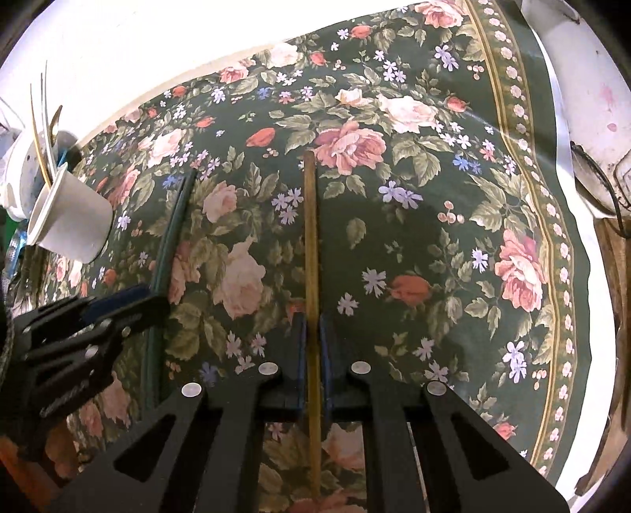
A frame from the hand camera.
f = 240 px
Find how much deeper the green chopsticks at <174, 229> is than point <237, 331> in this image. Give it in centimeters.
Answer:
3.7cm.
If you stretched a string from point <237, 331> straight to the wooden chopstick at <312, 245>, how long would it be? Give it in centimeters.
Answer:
7.1cm.
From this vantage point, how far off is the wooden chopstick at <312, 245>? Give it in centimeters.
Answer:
13.9cm.
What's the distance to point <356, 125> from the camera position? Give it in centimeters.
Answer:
17.7cm.
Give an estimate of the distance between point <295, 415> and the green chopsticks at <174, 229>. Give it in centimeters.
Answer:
17.6cm.
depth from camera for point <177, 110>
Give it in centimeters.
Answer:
24.5cm.
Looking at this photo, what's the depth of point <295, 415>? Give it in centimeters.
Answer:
6.4cm.
